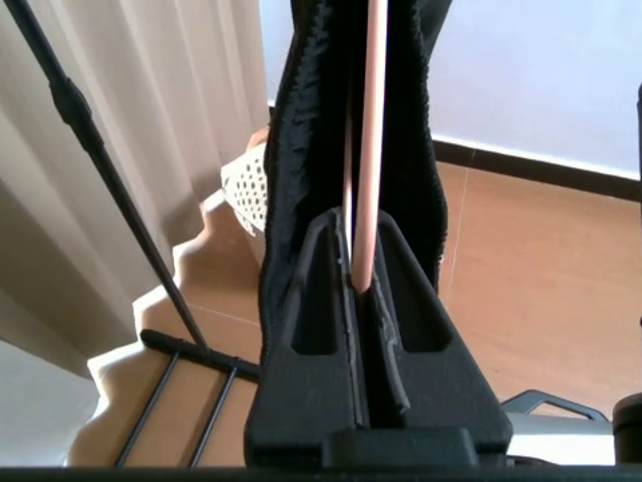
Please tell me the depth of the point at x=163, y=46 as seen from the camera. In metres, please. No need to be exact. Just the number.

1.0

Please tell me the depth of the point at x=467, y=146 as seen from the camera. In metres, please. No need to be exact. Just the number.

1.5

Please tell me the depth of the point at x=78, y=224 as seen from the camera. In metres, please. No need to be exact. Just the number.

1.0

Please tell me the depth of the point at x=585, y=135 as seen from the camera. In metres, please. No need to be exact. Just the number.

1.4

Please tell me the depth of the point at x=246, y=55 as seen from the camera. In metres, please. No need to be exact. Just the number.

1.4

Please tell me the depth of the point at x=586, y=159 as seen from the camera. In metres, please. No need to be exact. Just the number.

1.4

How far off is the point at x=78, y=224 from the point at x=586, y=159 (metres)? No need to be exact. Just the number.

1.5

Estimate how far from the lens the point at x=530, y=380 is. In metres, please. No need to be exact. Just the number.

1.1

